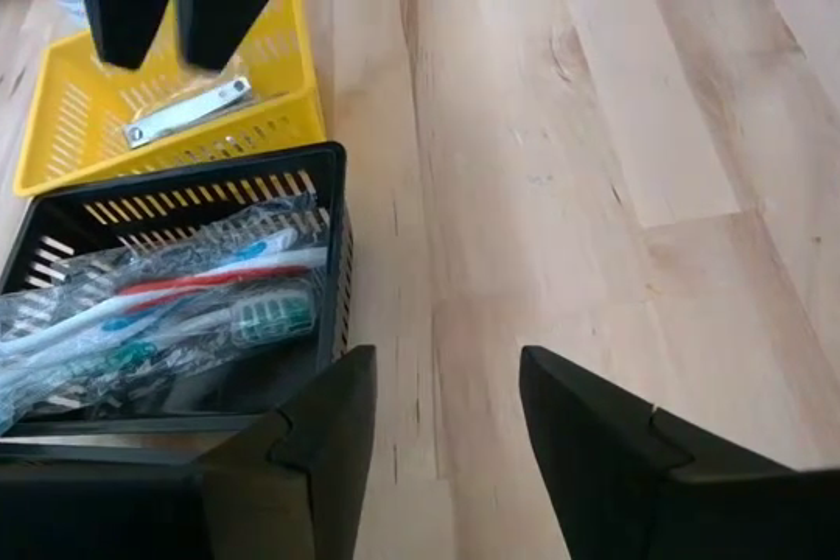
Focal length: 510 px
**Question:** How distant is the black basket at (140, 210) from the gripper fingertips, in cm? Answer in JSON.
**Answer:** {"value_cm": 19}

